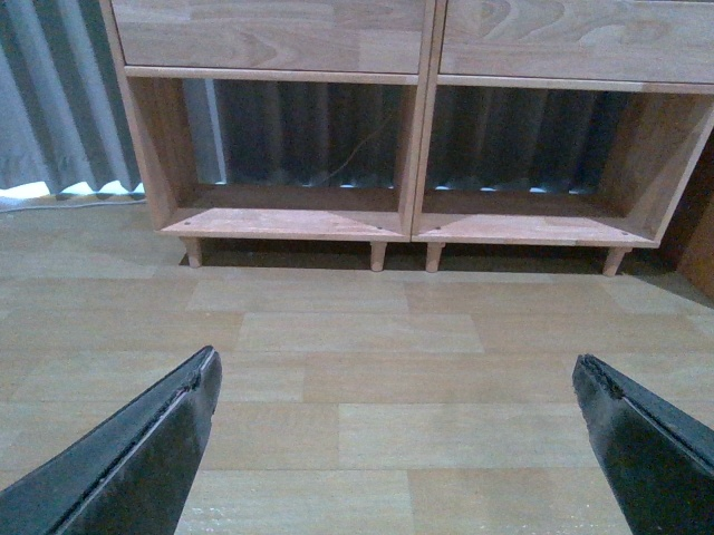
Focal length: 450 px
which is deeper the surface at (287, 405) or the surface at (90, 460)
a) the surface at (90, 460) b) the surface at (287, 405)
=> b)
which is deeper the surface at (253, 424) or the surface at (205, 332)
a) the surface at (205, 332) b) the surface at (253, 424)
=> a)
which is deeper the surface at (358, 75) or the surface at (279, 515)
a) the surface at (279, 515) b) the surface at (358, 75)
=> b)
What is the direct line distance between the surface at (358, 75) and the surface at (253, 424)?
a) 116.1 cm b) 67.6 cm c) 199.2 cm
=> b)
